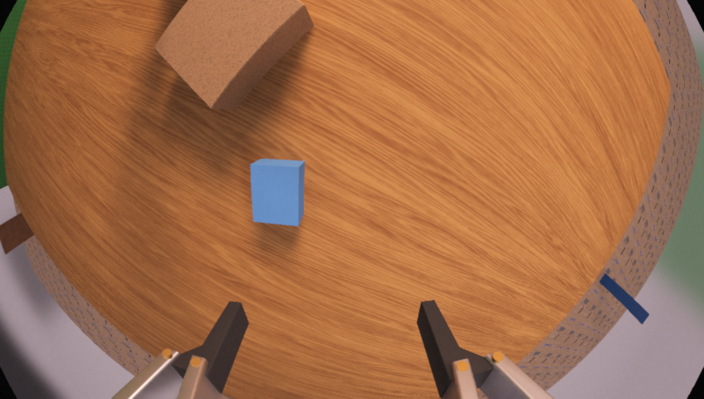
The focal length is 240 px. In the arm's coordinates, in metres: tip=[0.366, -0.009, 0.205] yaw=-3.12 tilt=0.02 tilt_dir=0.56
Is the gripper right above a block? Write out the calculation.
Block: pixel (277, 191)
Spot straight below the gripper: (339, 218)
Error right in the picture ~ -0.045 m
Error up in the picture ~ 0.033 m
Picture right, in the arm's axes = (cos(yaw), sin(yaw)) = (cos(-3.12), sin(-3.12)) = (-1.000, -0.022)
Picture up, in the arm's axes = (-sin(yaw), cos(yaw)) = (0.022, -1.000)
Move = error right * picture right + error up * picture up = -0.045 * (-1.000, -0.022) + 0.033 * (0.022, -1.000) = (0.046, -0.032) m
Goal = tip + move = (0.366, -0.009) + (0.046, -0.032) = (0.412, -0.041) m
Length of the move = sqrt(0.046**2 + (-0.032)**2) = 0.056 m
Lined up (within 0.02 m)? 0.056 >= 0.02, so no
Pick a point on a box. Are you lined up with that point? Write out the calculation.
Box: pixel (231, 44)
Spot straight below the gripper: (339, 218)
Error right in the picture ~ -0.067 m
Error up in the picture ~ 0.142 m
Picture right, in the arm's axes = (cos(yaw), sin(yaw)) = (cos(-3.12), sin(-3.12)) = (-1.000, -0.022)
Picture up, in the arm's axes = (-sin(yaw), cos(yaw)) = (0.022, -1.000)
Move = error right * picture right + error up * picture up = -0.067 * (-1.000, -0.022) + 0.142 * (0.022, -1.000) = (0.070, -0.141) m
Goal = tip + move = (0.366, -0.009) + (0.070, -0.141) = (0.436, -0.150) m
Length of the move = sqrt(0.070**2 + (-0.141)**2) = 0.157 m
Lined up (within 0.02 m)? 0.157 >= 0.02, so no
